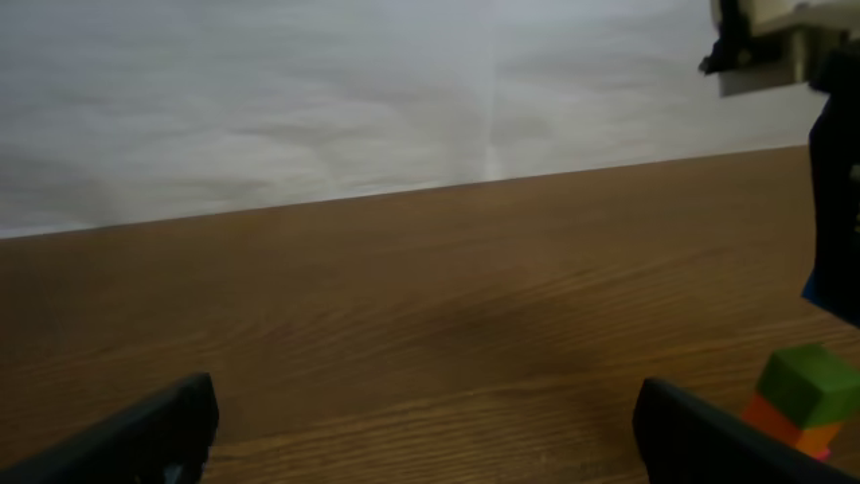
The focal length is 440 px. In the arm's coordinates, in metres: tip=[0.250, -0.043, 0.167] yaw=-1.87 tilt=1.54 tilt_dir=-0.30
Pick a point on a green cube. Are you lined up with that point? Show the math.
Green cube: pixel (808, 382)
Spot straight below the gripper: below the image
Offset right in the image ≈ 0.176 m
Offset up in the image ≈ 0.093 m
Image right, in the arm's axes = (cos(yaw), sin(yaw)) = (cos(-1.87), sin(-1.87)) = (-0.295, -0.956)
Image up, in the arm's axes = (-sin(yaw), cos(yaw)) = (0.956, -0.295)
Move = offset right · image right + offset up · image up = 0.176 · (-0.295, -0.956) + 0.093 · (0.956, -0.295) = (0.037, -0.196) m
New position = tip + move = (0.250, -0.043) + (0.037, -0.196) = (0.287, -0.239) m
Distance to move = √(0.037² + (-0.196)²) = 0.199 m
Lined up (within 0.02 m)? 0.199 ≥ 0.02, so no
